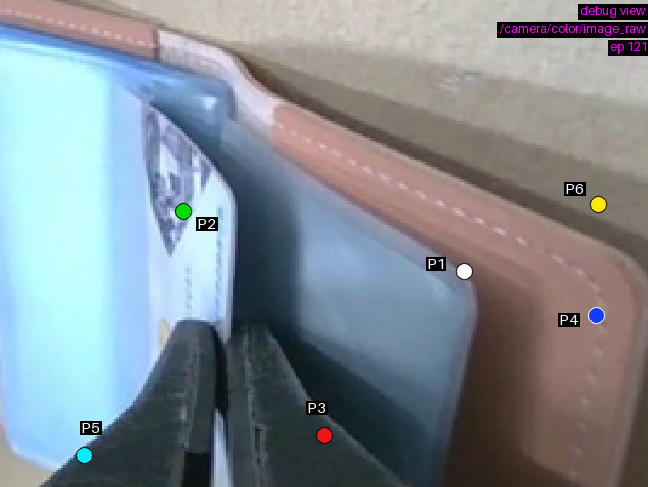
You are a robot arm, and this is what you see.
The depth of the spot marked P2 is 16.1cm.
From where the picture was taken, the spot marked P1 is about 13.2cm away.
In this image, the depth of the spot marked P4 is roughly 12.0cm.
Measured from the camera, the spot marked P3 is 9.7cm away.
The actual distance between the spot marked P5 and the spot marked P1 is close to 5.9cm.
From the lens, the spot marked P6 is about 12.1cm away.
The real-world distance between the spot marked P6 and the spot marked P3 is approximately 4.6cm.
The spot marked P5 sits 9.2cm from the camera.
